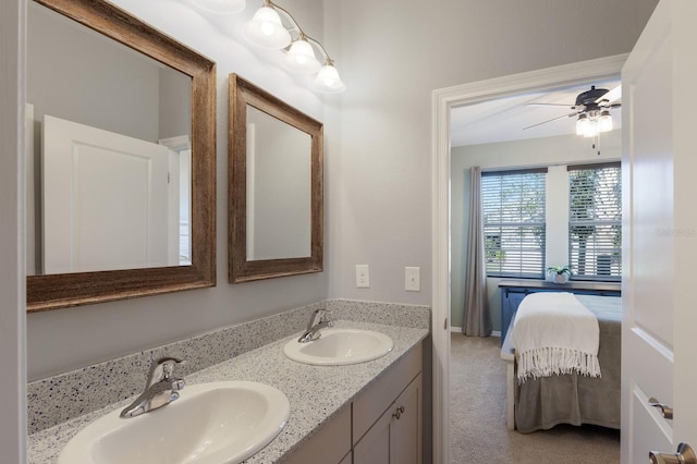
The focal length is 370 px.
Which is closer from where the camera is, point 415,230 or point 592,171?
point 415,230

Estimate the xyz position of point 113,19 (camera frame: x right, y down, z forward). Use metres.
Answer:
(-0.63, -0.58, 1.00)

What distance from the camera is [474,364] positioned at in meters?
3.74

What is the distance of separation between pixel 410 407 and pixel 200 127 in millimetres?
1400

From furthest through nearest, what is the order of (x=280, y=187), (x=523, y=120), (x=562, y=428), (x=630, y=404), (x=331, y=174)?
1. (x=523, y=120)
2. (x=562, y=428)
3. (x=331, y=174)
4. (x=280, y=187)
5. (x=630, y=404)

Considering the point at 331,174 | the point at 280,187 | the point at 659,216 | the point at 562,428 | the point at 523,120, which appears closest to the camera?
the point at 659,216

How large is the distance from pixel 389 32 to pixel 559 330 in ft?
7.03

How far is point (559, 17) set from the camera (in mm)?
1576

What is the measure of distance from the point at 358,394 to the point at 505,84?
56.8 inches

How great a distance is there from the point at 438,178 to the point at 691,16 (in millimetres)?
1180

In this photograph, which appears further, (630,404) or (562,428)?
(562,428)

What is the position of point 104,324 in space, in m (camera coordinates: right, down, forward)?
(-0.65, 0.24, 0.99)

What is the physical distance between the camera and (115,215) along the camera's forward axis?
1018 millimetres

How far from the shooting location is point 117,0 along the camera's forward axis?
101 cm

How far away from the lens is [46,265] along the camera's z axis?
0.87 metres

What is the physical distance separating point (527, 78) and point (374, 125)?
2.41ft

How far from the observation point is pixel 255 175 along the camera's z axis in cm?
153

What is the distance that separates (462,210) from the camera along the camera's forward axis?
197 inches

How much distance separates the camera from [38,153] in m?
0.86

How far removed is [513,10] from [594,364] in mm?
2134

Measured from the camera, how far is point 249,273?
1.47 m

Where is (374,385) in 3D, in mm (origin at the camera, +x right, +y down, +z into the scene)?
(85, 508, 1229)

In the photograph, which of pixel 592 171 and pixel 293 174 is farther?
pixel 592 171
